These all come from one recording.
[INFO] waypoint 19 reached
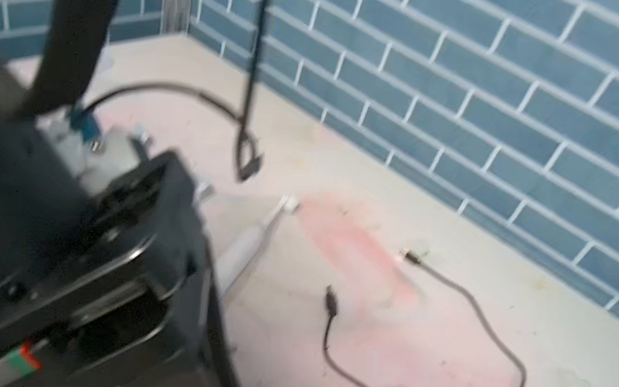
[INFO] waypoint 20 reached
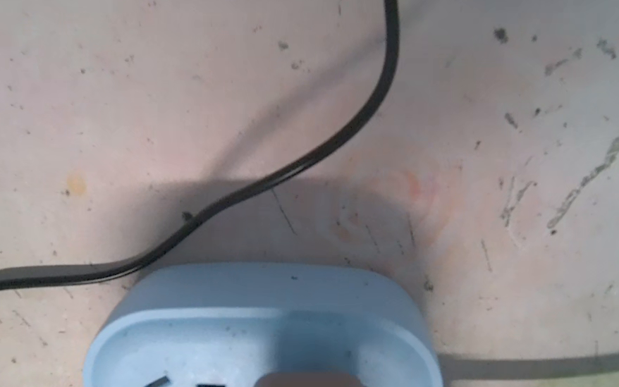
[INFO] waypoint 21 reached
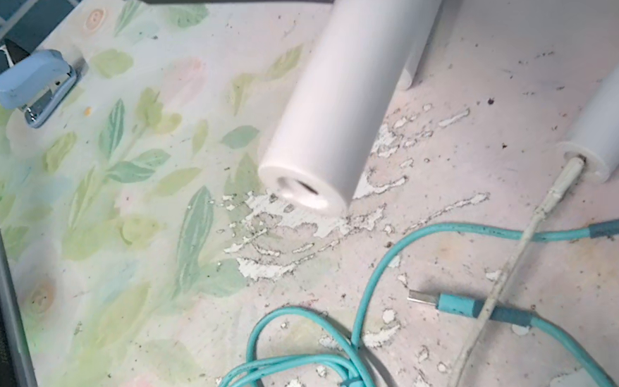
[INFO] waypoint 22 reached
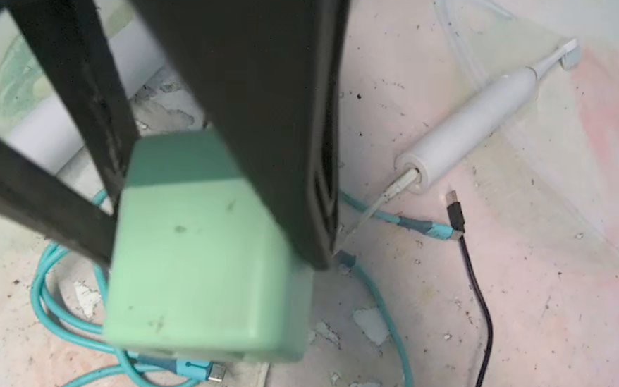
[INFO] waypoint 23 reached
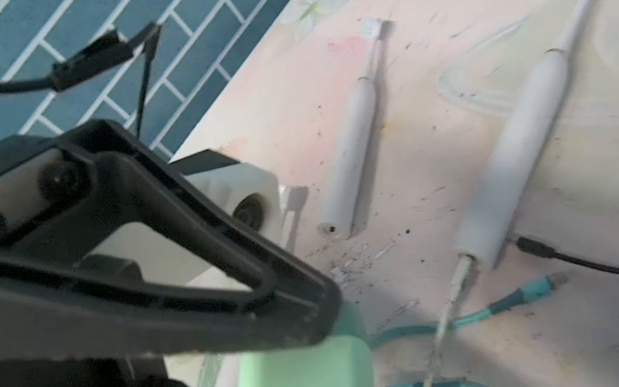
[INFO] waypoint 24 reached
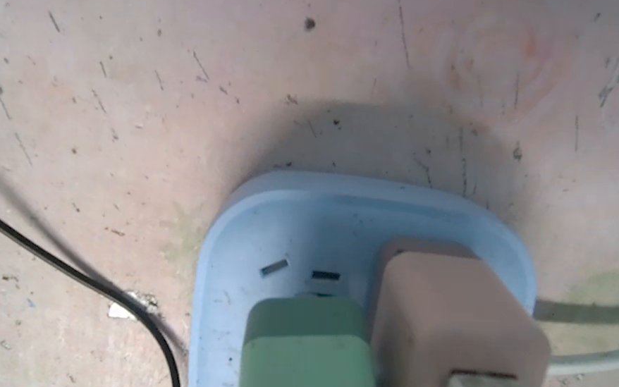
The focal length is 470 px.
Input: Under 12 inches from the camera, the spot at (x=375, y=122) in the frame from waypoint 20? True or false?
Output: True.
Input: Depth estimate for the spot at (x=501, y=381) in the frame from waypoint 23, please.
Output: Around 8.9 inches.
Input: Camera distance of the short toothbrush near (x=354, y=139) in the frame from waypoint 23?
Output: Around 15.0 inches.
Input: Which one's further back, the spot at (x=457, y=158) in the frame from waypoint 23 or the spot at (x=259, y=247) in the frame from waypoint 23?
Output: The spot at (x=457, y=158) in the frame from waypoint 23.
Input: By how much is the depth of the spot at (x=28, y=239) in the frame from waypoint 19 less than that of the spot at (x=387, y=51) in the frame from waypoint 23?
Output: 12.7 inches.
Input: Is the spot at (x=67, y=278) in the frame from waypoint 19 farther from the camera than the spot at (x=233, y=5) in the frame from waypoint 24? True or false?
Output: False.
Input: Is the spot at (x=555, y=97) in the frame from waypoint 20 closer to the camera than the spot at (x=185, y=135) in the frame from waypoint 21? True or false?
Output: True.
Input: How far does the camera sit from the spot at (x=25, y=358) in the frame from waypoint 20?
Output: Around 6.1 inches.
